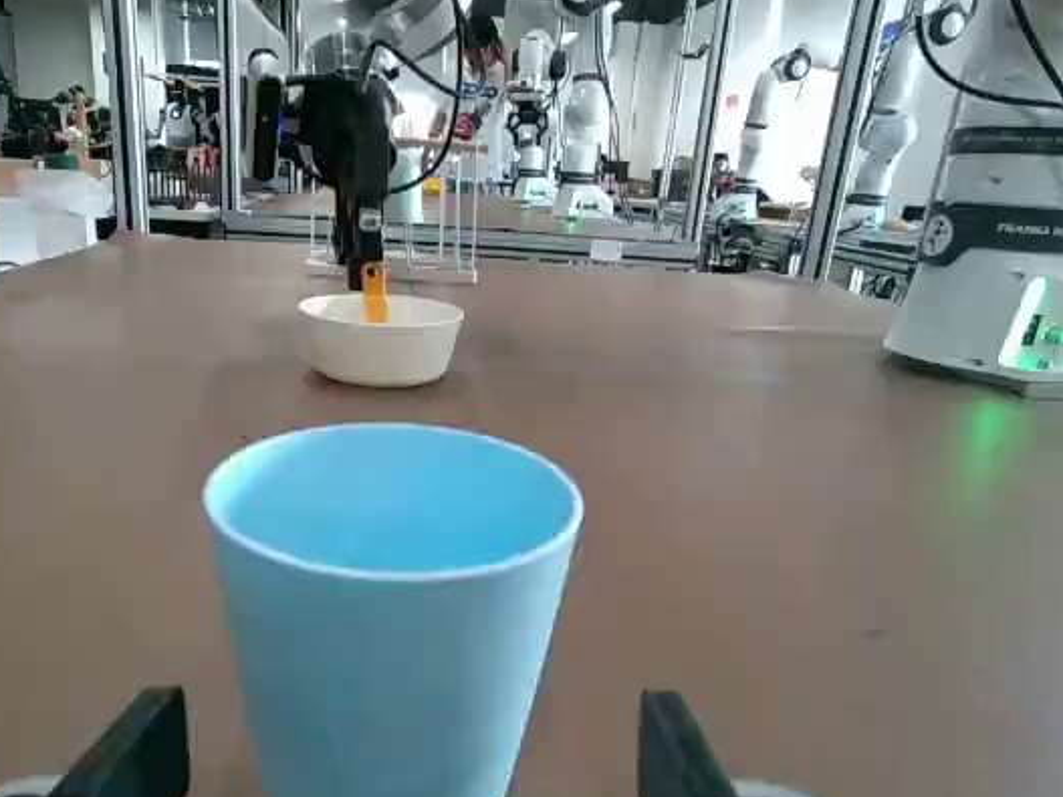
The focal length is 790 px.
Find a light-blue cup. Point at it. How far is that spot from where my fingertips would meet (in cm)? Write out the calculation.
Where the fingertips would meet: at (418, 701), depth: about 15.6 cm
Light-blue cup: at (396, 557), depth: about 19.9 cm
Forward = object depth - fingertip depth = 19.9 - 15.6 = 4.3 cm
Right of the fingertips: about -0.8 cm
Down from the fingertips: about -2.2 cm
Straight-line distance = sqrt(forward^2 + right^2 + down^2) = sqrt(4.3^2 + (-0.8)^2 + (-2.2)^2) = 4.9 cm
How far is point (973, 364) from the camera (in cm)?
68.2
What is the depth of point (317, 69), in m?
0.734
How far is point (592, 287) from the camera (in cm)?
109.7
